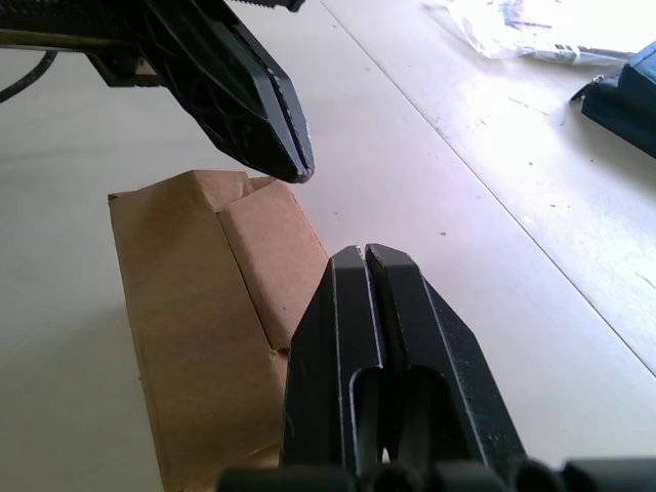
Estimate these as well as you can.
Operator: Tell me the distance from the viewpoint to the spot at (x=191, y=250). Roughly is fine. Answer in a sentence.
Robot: Seen from the camera, the spot at (x=191, y=250) lies at a depth of 123 mm.
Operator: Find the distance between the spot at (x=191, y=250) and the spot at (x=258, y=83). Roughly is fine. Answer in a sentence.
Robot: From the spot at (x=191, y=250) to the spot at (x=258, y=83) it is 53 mm.
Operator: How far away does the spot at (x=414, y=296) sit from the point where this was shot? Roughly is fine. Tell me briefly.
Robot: The depth of the spot at (x=414, y=296) is 71 mm.
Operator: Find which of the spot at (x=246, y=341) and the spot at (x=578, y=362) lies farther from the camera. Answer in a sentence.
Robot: Between the spot at (x=246, y=341) and the spot at (x=578, y=362), the more distant from the lens is the spot at (x=578, y=362).
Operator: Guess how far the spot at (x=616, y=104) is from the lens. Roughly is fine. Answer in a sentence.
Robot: Measured from the camera, the spot at (x=616, y=104) is 359 mm away.
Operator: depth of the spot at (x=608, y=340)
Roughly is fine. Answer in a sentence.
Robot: From the viewpoint of this photo, the spot at (x=608, y=340) is 217 mm away.
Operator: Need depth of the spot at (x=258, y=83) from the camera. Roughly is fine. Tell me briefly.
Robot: The spot at (x=258, y=83) sits 114 mm from the camera.
